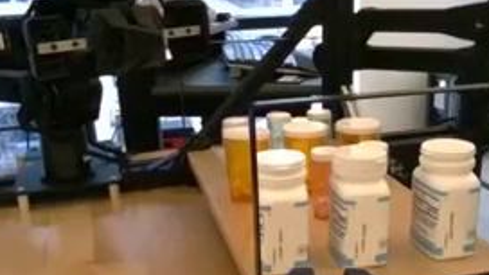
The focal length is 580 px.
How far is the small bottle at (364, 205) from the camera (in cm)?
41.0
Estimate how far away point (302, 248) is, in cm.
42.8
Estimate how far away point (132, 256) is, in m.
0.564
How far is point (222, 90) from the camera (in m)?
1.122
